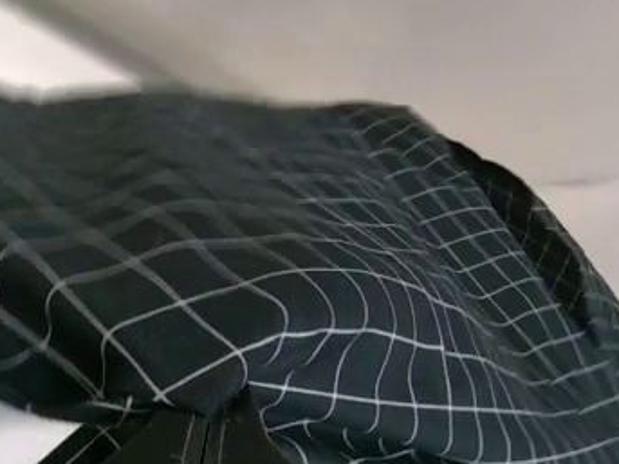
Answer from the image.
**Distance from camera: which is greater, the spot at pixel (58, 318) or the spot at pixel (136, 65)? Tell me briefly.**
My answer is the spot at pixel (136, 65).

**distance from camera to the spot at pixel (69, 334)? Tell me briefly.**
Looks like 13.6cm.

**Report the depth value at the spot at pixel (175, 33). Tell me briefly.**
Around 54.6cm.

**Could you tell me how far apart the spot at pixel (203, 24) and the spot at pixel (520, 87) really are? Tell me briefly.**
Just about 28.1cm.

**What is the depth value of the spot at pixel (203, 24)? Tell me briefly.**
About 52.8cm.

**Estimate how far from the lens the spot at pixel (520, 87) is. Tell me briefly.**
About 63.9cm from the camera.

